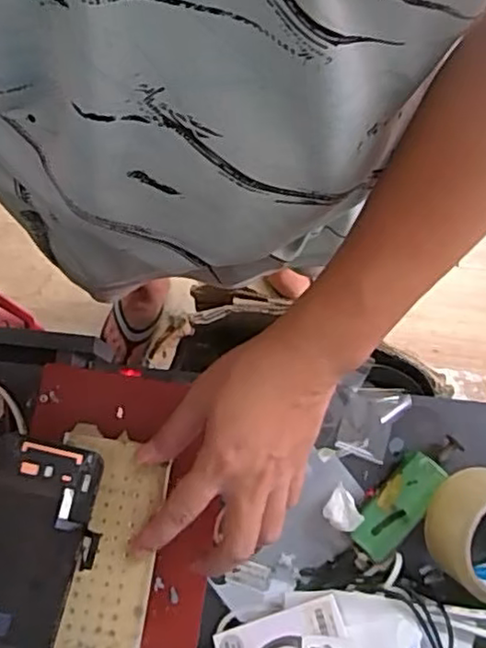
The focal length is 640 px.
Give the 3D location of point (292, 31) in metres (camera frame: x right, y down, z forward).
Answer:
(0.019, -0.113, 0.237)

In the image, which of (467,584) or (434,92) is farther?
(467,584)

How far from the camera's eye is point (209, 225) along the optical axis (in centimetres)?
38.7

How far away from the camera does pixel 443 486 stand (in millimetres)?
573

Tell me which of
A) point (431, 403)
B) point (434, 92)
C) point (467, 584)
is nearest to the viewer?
point (434, 92)

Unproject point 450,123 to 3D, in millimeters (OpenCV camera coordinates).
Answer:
(122, -119, 370)

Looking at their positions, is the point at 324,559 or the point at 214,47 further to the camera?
the point at 324,559

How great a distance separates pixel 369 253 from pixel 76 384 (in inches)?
10.80

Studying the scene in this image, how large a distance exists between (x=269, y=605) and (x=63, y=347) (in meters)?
0.304

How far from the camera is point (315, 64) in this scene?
0.255 meters

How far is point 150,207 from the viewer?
364 mm

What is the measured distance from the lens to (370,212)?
400mm

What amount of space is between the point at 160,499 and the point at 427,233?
0.861 feet

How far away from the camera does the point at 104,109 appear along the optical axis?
0.898ft

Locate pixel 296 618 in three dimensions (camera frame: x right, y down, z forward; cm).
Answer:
(4.3, 23.6, 54.1)

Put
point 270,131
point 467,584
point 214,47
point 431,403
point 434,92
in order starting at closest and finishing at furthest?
point 214,47
point 270,131
point 434,92
point 467,584
point 431,403

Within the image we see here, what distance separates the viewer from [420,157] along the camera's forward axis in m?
0.382

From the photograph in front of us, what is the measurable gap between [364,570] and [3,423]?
352 mm

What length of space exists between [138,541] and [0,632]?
0.099 metres

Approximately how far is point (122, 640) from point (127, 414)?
16.0 cm

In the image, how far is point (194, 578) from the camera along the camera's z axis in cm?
51.1

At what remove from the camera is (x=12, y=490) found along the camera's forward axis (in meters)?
0.421

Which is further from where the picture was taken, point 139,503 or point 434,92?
point 139,503
